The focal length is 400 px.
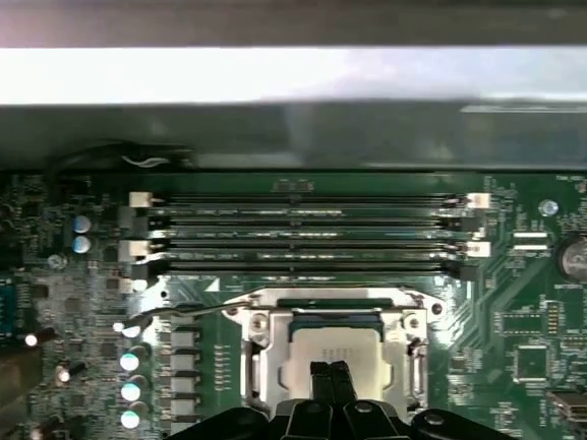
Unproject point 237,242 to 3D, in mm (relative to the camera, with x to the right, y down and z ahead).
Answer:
(-25, 10, 184)

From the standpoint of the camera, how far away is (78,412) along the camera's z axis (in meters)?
0.189

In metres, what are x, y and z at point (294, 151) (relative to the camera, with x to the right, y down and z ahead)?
(0.000, -0.025, 0.148)

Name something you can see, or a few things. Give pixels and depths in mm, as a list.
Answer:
- cpu [321, 349]: 178 mm
- green board [515, 293]: 185 mm

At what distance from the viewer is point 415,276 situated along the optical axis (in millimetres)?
184

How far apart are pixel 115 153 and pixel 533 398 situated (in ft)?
0.694

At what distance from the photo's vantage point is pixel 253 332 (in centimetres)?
18.1

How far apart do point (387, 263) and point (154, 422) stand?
13.1 centimetres

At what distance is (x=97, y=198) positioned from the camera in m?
0.187

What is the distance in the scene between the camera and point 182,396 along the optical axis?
0.181 meters

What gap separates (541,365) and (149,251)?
0.185 meters

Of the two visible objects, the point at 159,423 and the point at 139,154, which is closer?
the point at 139,154

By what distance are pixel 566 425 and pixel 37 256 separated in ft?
0.851

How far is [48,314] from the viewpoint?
0.188m

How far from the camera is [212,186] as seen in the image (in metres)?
0.186

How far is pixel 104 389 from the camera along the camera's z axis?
0.188 meters

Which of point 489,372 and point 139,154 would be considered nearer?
point 139,154
